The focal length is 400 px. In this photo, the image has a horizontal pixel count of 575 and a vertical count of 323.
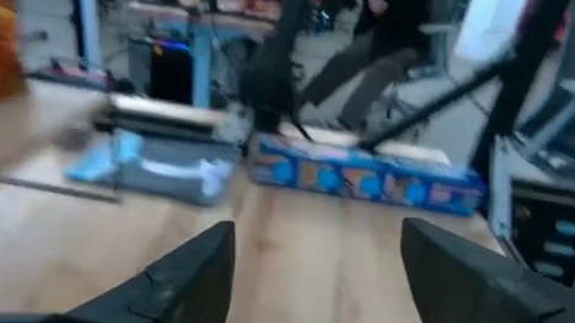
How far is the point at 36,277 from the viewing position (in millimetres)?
385

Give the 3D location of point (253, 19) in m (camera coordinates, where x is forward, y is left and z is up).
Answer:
(2.197, 0.188, 0.778)

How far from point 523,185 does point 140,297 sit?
0.760 m

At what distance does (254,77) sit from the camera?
609 mm

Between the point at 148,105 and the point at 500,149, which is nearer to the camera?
the point at 500,149

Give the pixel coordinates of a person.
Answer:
(376,15)

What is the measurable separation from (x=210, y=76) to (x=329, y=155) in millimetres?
1902

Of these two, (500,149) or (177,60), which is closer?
(500,149)

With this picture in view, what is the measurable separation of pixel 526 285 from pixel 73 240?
46.9 centimetres

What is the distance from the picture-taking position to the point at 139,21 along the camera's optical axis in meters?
2.335

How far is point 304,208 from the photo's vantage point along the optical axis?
0.568m

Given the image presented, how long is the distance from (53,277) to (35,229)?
89mm

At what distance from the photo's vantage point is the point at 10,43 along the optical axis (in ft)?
1.278

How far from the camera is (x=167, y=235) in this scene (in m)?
0.471

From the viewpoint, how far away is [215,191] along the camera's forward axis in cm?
55.8

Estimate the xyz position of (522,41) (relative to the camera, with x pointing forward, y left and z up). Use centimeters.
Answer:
(55.4, -32.0, 16.4)

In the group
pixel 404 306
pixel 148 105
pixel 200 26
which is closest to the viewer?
pixel 404 306

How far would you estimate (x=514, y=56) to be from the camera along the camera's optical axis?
56.7cm
